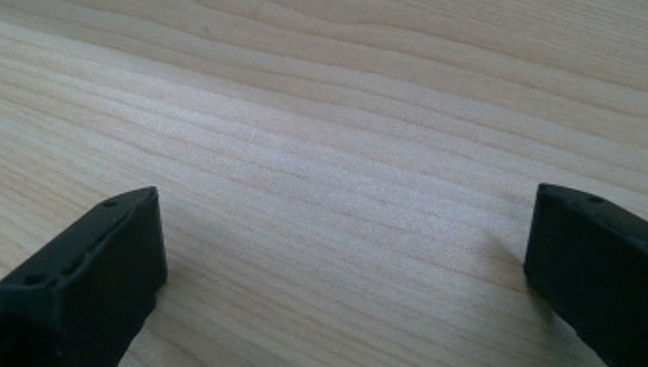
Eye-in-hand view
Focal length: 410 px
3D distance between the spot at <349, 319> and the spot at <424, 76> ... 8.5 centimeters
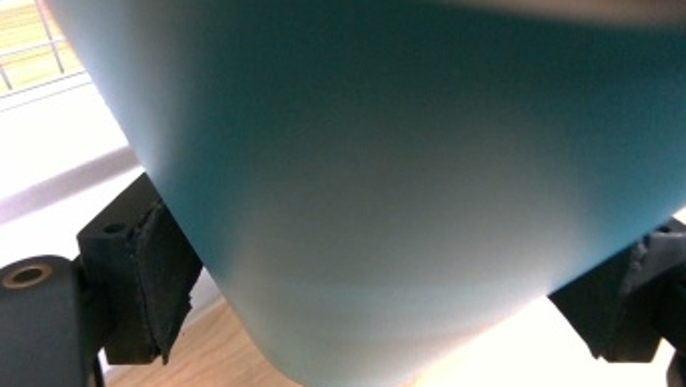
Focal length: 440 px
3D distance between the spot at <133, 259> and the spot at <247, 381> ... 11.2 centimeters
